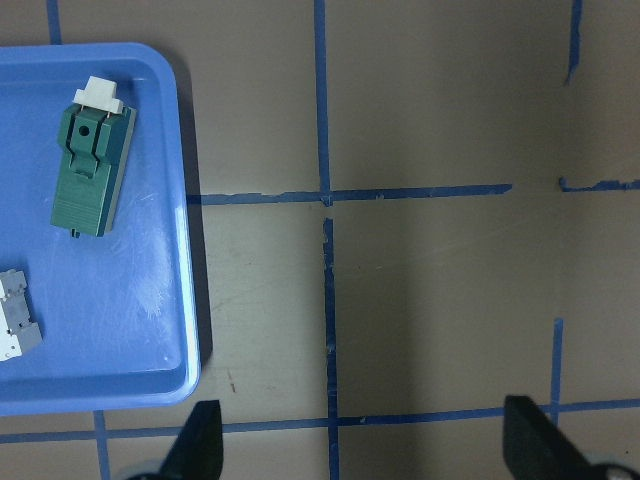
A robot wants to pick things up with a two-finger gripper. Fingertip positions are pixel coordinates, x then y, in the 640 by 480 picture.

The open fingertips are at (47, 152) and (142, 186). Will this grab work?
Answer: Yes

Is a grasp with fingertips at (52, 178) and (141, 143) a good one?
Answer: Yes

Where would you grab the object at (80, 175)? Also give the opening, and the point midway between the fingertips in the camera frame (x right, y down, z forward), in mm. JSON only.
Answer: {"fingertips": [[54, 146], [134, 167]], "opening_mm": 73, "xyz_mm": [-209, -75, 421]}

